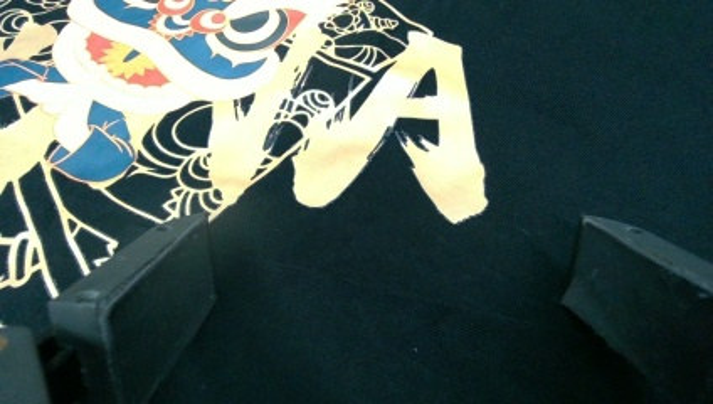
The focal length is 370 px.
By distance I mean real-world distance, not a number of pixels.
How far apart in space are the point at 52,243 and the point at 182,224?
54mm

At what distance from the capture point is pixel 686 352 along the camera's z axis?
5.8 cm

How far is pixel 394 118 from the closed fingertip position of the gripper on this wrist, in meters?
0.03

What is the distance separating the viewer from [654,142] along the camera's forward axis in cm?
11.3

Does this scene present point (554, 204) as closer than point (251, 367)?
No

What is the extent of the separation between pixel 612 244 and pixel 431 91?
0.242ft

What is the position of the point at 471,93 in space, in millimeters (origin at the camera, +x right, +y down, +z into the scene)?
(39, -36, 122)

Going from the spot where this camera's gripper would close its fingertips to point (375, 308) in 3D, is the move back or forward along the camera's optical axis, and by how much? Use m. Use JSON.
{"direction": "back", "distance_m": 0.022}

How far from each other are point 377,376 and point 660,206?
0.09 meters

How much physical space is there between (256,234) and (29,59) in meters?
0.11

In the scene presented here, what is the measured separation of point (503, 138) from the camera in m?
0.11

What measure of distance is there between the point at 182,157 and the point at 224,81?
0.03m

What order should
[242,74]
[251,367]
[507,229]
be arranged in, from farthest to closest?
[242,74], [507,229], [251,367]

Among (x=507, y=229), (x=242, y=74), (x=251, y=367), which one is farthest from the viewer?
(x=242, y=74)

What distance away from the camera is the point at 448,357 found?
0.280 ft

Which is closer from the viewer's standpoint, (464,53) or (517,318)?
(517,318)

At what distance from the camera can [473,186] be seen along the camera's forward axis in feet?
0.35

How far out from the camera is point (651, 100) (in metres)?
0.12

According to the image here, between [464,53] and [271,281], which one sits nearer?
[271,281]

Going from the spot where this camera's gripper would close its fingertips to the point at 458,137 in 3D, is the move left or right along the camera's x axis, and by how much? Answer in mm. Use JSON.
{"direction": "right", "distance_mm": 23}

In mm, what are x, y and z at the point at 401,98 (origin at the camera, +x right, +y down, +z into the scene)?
(15, -34, 121)

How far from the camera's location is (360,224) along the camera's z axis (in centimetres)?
10.1

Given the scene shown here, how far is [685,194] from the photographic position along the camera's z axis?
0.10 meters

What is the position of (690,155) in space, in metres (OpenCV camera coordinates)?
(0.102, -0.014, 0.111)

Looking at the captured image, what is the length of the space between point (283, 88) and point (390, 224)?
6.1 centimetres

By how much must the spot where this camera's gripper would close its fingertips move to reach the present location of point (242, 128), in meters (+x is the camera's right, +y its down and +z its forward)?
(-0.045, -0.030, 0.004)

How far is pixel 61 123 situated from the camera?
11.8 cm
